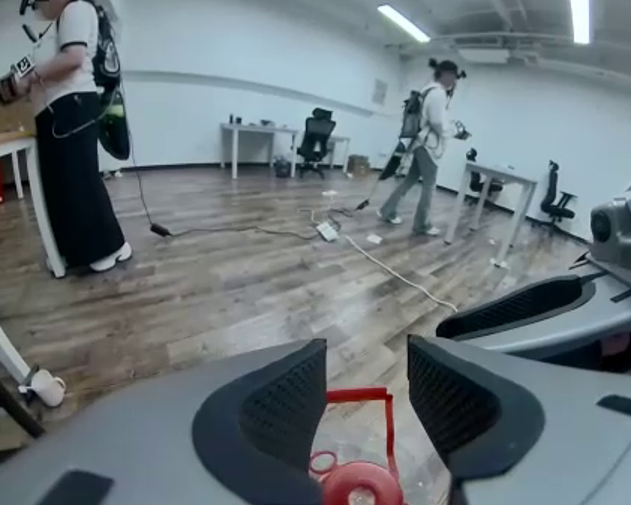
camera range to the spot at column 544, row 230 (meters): 2.56
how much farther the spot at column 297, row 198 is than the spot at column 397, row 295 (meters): 1.40
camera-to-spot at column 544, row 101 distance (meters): 2.07
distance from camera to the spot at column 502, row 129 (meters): 2.85
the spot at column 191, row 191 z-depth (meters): 2.43
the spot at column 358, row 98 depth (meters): 4.20
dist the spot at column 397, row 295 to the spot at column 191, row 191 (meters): 2.41
